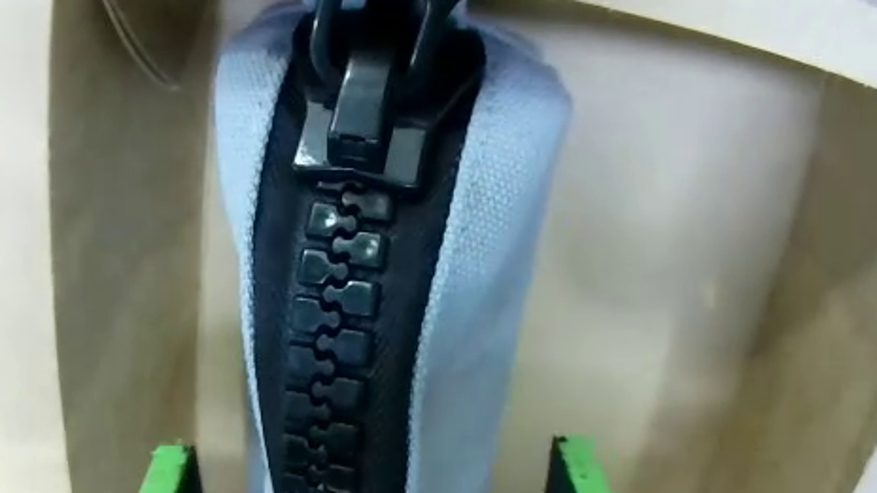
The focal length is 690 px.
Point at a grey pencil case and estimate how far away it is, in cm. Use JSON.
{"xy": [377, 301], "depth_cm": 11.3}
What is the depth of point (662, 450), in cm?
21.5
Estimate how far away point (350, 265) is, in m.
0.113
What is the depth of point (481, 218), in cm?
11.4
